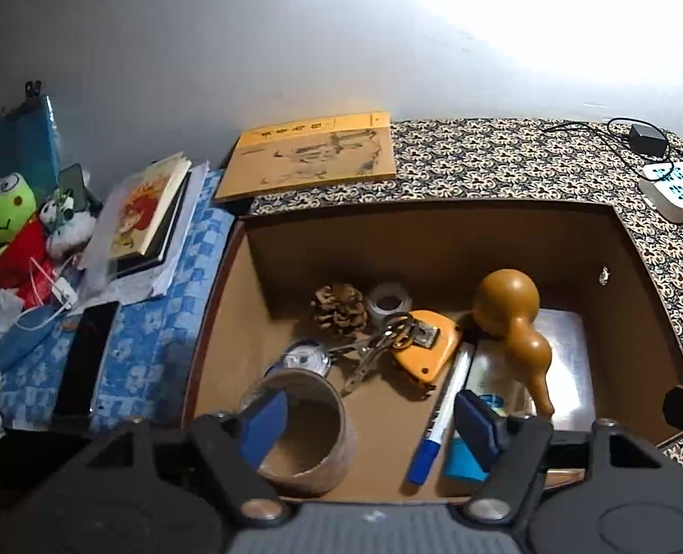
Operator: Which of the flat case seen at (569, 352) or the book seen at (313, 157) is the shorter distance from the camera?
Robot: The flat case.
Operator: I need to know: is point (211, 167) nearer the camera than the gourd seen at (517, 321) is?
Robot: Nope.
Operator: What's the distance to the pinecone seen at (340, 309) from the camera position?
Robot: About 32.3 cm.
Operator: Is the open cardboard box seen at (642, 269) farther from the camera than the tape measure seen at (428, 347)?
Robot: Nope.
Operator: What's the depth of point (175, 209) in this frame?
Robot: About 54.2 cm.
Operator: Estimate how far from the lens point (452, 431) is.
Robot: About 27.4 cm.
